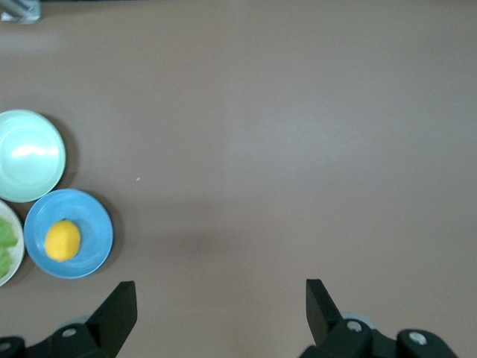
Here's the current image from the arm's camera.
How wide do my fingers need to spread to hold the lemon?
about 6.8 cm
